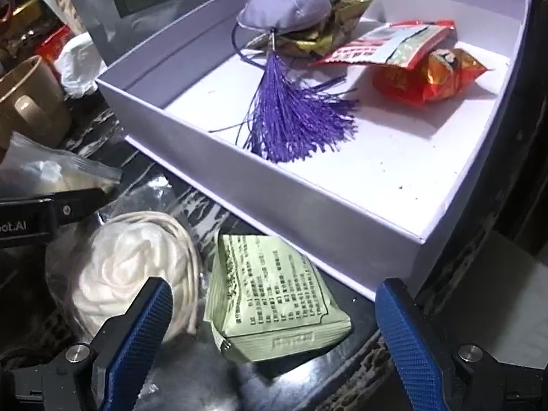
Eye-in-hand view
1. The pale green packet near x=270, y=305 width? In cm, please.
Close to 5.2 centimeters.
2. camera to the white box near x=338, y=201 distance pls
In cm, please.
Its depth is about 10.2 centimeters.
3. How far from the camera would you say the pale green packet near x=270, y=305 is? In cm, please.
I'd say 13.0 centimeters.
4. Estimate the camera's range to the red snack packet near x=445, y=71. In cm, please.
Depth: 17.3 centimeters.
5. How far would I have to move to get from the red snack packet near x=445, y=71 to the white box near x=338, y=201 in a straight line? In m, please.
The distance is about 0.127 meters.
